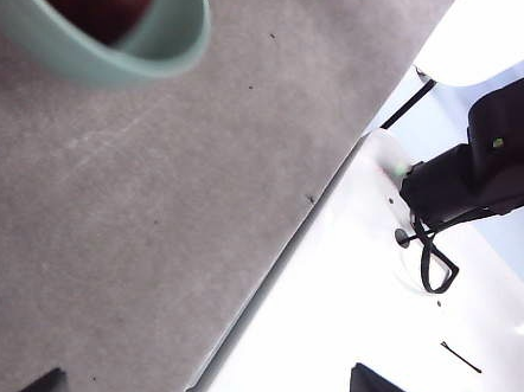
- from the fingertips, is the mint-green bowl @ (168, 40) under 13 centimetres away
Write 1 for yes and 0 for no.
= 0
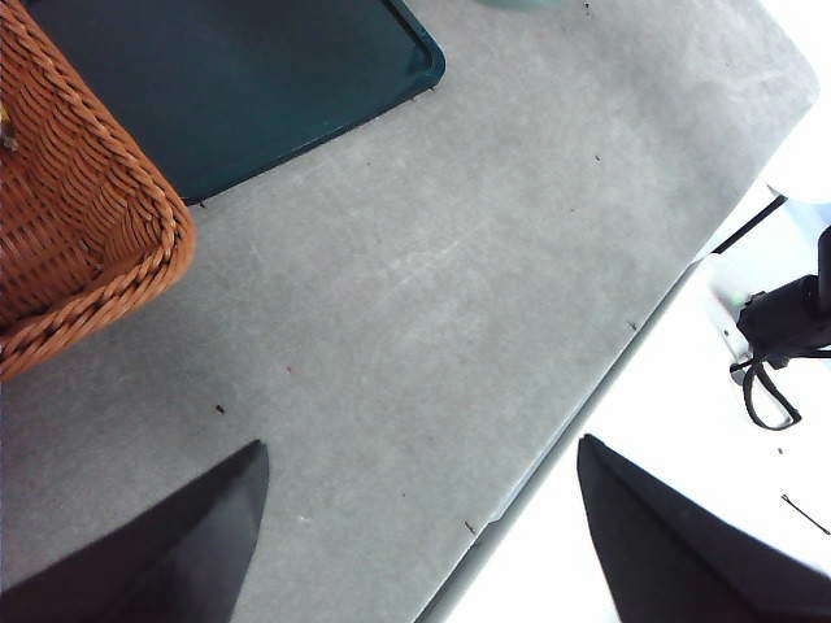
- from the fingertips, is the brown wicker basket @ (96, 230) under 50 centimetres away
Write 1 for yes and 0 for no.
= 1
